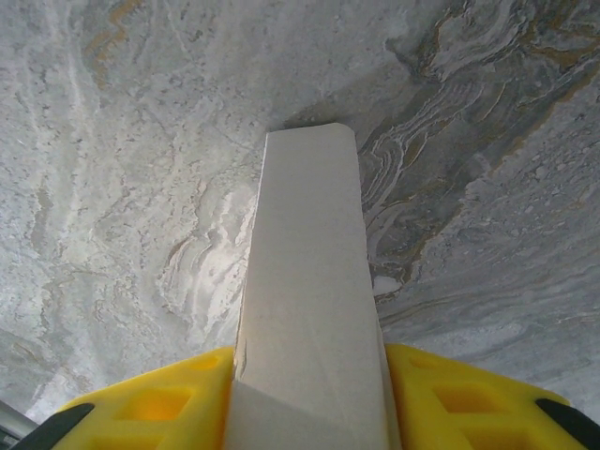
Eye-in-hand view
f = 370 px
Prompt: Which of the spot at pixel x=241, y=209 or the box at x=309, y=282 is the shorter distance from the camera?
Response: The box at x=309, y=282.

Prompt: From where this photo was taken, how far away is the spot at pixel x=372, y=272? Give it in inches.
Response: 7.7 inches.

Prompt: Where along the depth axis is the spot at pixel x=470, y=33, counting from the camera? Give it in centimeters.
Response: Roughly 10.6 centimeters.

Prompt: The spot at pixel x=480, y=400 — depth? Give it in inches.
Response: That's 2.7 inches.

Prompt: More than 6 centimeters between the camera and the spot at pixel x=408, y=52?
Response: yes

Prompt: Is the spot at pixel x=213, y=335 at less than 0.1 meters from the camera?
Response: no

